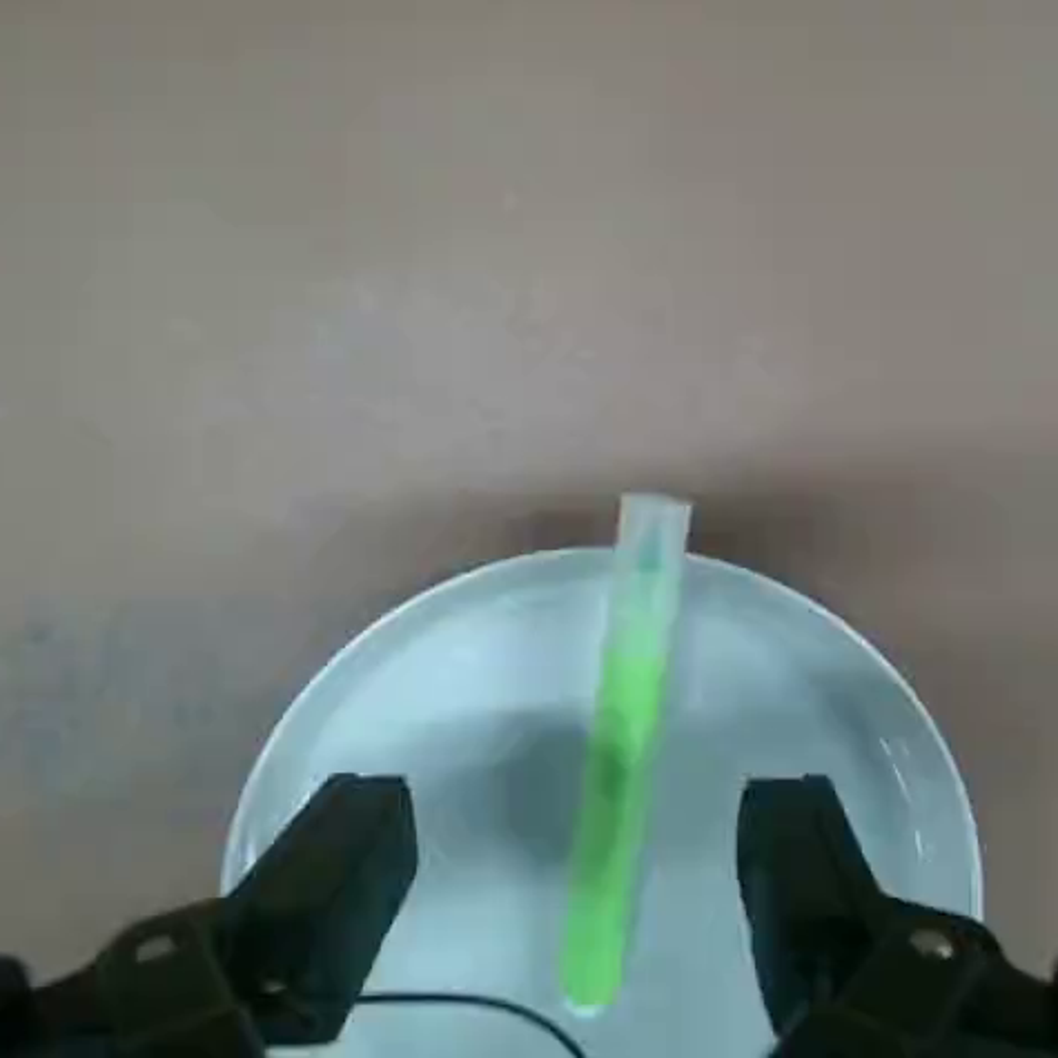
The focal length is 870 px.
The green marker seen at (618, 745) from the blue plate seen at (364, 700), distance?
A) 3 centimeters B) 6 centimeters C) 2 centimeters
B
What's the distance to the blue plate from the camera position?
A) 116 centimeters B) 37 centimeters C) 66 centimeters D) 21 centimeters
D
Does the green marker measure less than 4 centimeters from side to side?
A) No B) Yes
B
